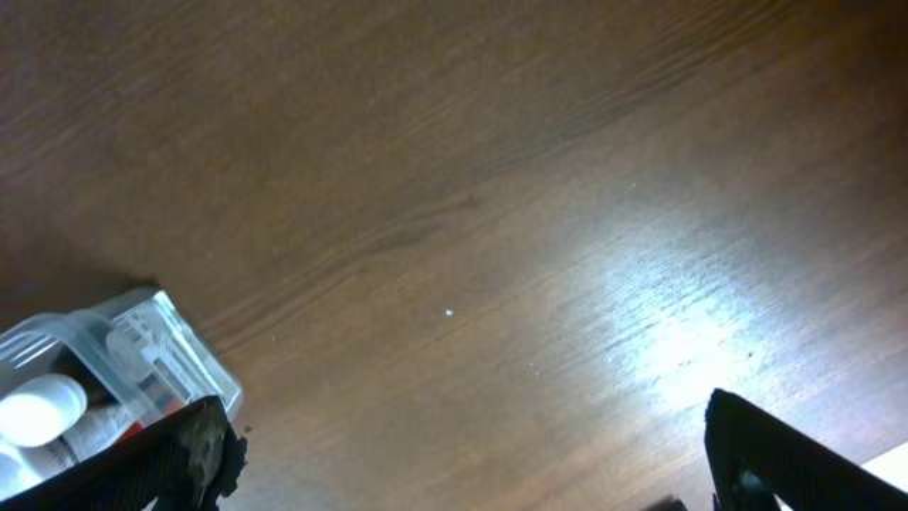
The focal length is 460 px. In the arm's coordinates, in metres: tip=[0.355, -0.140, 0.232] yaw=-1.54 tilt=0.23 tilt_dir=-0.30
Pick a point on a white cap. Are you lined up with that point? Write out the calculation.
White cap: at (43, 406)
Where the gripper would land: (426, 231)
Gap right in the image ≈ -0.188 m
Gap up in the image ≈ -0.065 m
Image right, in the arm's axes = (cos(yaw), sin(yaw)) = (cos(-1.54), sin(-1.54)) = (0.031, -1.000)
Image up, in the arm's axes = (-sin(yaw), cos(yaw)) = (1.000, 0.031)
Move = gap right × image right + gap up × image up = -0.188 × (0.031, -1.000) + (-0.065) × (1.000, 0.031) = (-0.071, 0.186) m
Target = tip + move = (0.355, -0.140) + (-0.071, 0.186) = (0.284, 0.046) m
Length of the move = √((-0.071)² + 0.186²) = 0.199 m
Lined up (within 0.02 m)? 0.199 ≥ 0.02, so no
